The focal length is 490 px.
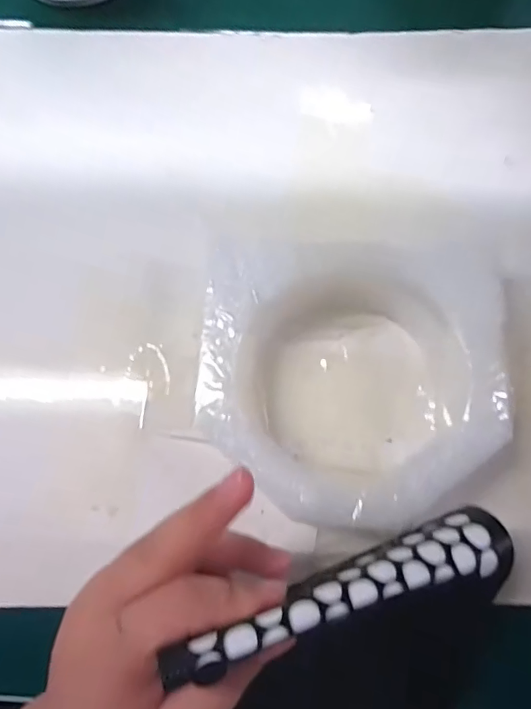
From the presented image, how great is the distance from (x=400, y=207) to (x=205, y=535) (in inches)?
8.47

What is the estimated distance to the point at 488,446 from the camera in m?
0.221

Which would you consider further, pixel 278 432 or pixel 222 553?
pixel 278 432

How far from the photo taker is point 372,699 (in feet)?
0.932

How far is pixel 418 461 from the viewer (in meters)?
0.226

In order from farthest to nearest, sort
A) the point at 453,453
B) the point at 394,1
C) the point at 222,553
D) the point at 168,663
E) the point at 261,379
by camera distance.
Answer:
the point at 394,1 → the point at 261,379 → the point at 453,453 → the point at 222,553 → the point at 168,663

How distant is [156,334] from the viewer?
0.280 metres

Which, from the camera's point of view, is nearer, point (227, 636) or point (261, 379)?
point (227, 636)

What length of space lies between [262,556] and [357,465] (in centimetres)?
7.9

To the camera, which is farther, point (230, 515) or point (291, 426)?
point (291, 426)

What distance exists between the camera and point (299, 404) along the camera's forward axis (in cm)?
26.5

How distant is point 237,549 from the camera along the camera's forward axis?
0.195 meters

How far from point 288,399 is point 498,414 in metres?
0.103

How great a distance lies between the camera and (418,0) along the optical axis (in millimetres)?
383

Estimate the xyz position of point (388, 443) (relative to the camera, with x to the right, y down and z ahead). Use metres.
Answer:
(0.065, 0.047, 0.258)

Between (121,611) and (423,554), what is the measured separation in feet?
0.352

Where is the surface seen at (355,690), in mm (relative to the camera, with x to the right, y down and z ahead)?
(53, 200, 288)

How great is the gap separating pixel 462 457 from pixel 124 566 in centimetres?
15.0

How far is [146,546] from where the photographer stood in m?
0.168

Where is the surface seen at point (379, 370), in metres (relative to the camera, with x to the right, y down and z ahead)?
(0.062, 0.009, 0.266)

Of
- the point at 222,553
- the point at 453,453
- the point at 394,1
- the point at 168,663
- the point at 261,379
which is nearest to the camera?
the point at 168,663

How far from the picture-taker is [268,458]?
0.223 m
